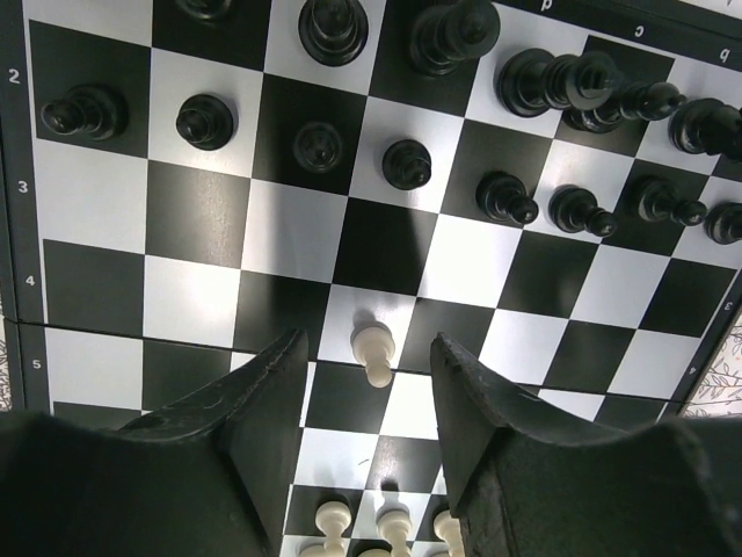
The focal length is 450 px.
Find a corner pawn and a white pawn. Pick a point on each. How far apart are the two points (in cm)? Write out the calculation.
Corner pawn: at (91, 113), depth ≈ 12.3 cm
White pawn: at (375, 347), depth ≈ 16.3 cm
Offset in the image plane ≈ 10.5 cm
Depth offset = 16.3 - 12.3 = 4.0 cm
Distance = sqrt(offset in the image plane^2 + depth offset^2) = sqrt(10.5^2 + 4.0^2) = 11.2 cm
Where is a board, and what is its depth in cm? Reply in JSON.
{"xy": [164, 258], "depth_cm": 15.1}
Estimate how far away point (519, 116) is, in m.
0.140
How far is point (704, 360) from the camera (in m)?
0.195
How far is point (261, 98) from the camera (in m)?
0.135
